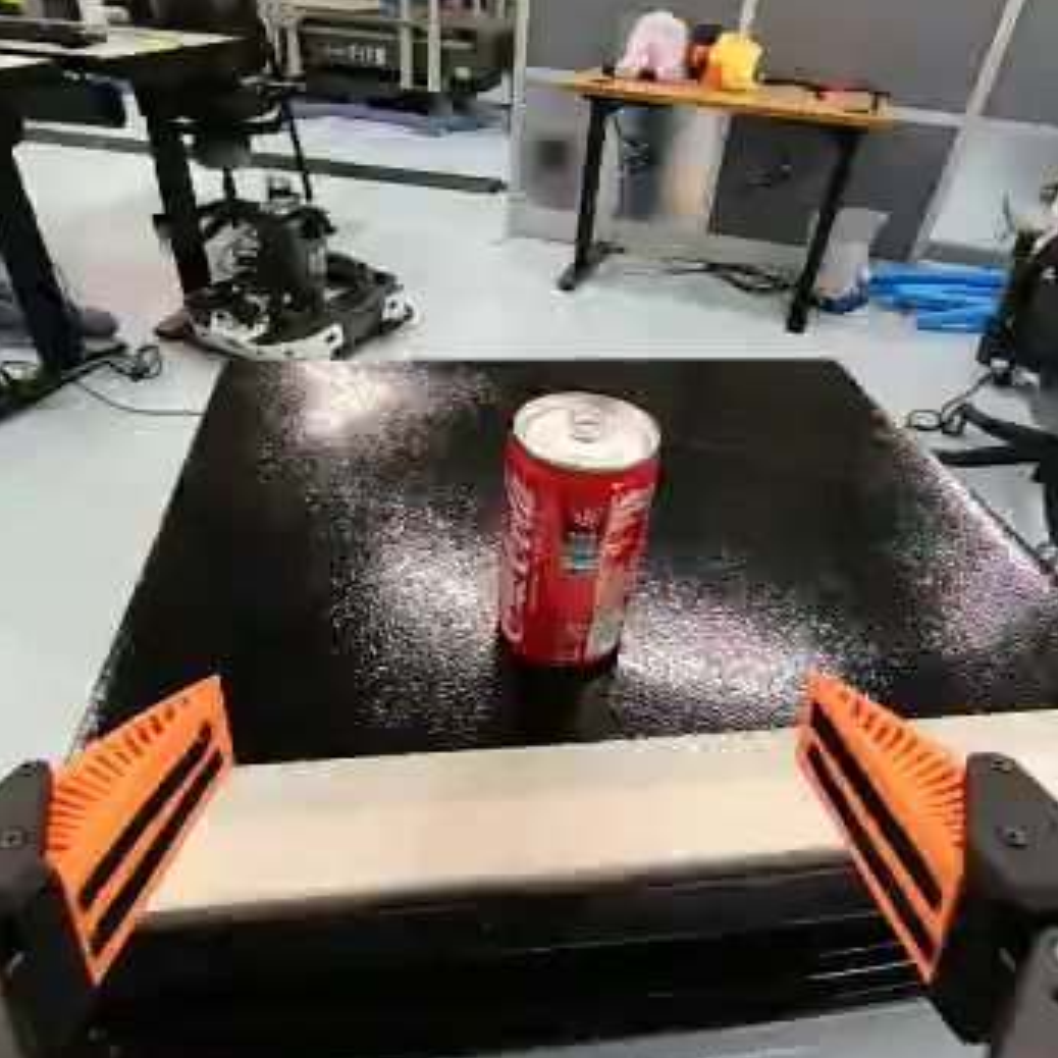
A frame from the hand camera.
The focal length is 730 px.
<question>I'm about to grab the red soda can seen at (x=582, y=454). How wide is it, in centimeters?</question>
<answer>5.4 cm</answer>
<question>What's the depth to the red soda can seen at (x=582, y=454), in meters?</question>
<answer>0.260 m</answer>
